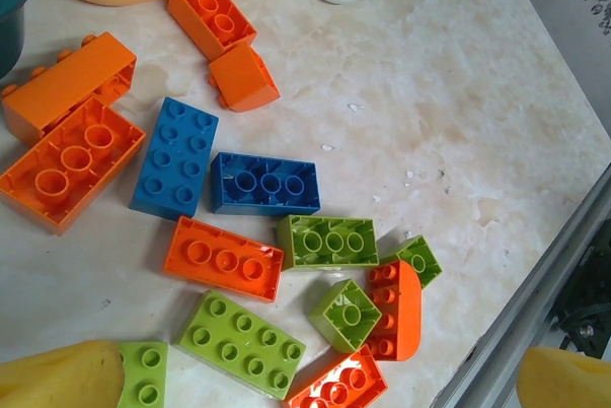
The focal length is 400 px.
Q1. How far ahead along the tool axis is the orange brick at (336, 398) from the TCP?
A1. 0.097 meters.

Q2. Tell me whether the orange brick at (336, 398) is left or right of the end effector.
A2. Right, that's it.

